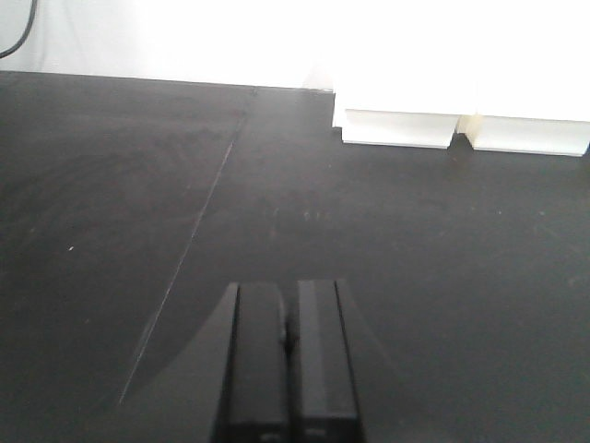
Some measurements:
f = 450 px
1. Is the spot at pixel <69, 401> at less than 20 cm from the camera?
No.
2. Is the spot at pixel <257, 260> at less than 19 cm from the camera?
No.
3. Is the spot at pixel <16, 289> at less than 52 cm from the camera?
Yes.
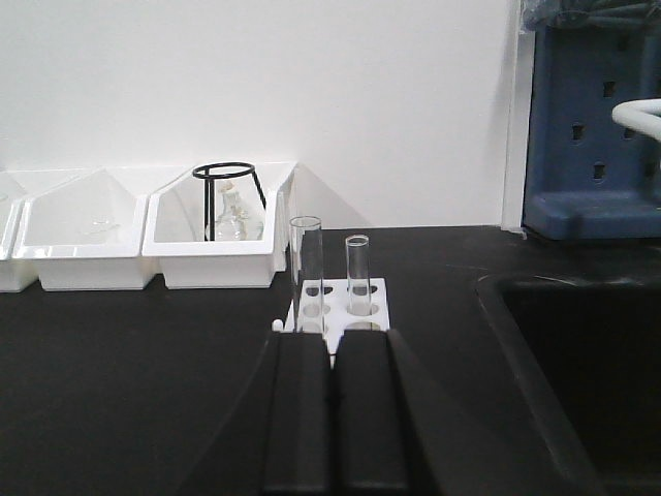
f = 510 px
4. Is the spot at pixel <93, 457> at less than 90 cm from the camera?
Yes.
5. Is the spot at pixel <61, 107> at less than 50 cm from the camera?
No.
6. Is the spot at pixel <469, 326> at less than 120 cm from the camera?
Yes.
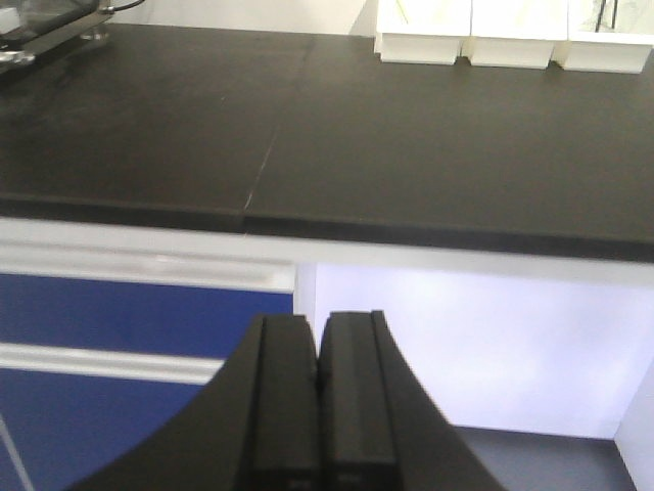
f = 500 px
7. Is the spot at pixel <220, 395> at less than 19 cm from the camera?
Yes.
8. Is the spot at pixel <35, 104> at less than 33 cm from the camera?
No.
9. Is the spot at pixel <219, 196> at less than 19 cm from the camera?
No.
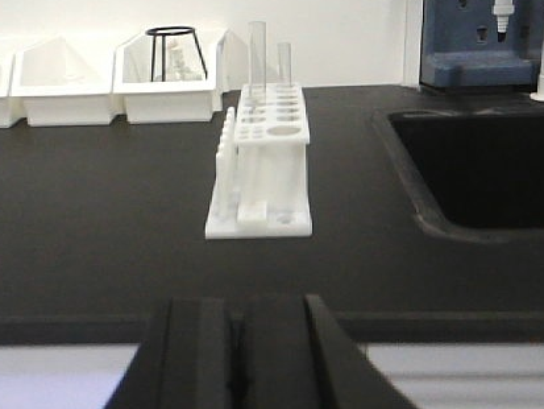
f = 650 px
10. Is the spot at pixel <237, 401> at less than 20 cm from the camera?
Yes.
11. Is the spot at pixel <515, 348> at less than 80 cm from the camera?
Yes.
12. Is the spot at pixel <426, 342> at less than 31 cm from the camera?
No.
